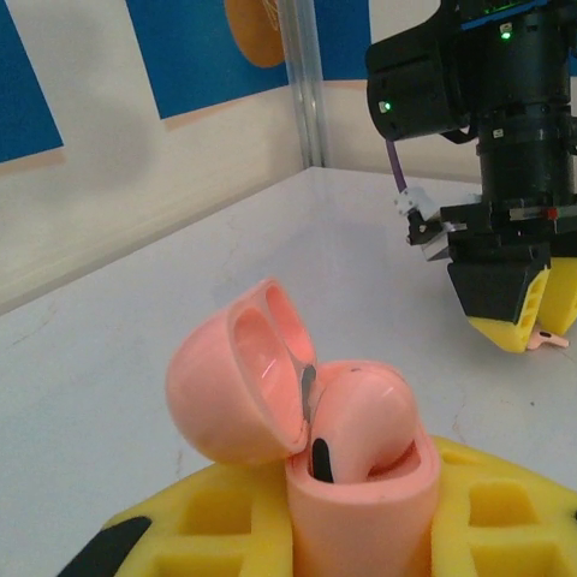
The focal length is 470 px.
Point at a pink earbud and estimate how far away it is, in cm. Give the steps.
Position in the image: (363, 411)
Edge pixels: (311, 424), (417, 424)
Size in pixels = 417 − 311 = 106 px
Actual size ≈ 1.7 cm
Distance = focal length × actual size ÷ size in pixels = 470 × 1.7 ÷ 106 = 7.5 cm
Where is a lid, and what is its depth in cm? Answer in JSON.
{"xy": [241, 373], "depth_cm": 6.1}
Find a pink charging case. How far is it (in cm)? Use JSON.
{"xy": [236, 397], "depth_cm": 6.1}
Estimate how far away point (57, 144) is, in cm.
49.9
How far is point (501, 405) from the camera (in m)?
0.292
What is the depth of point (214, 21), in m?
0.627
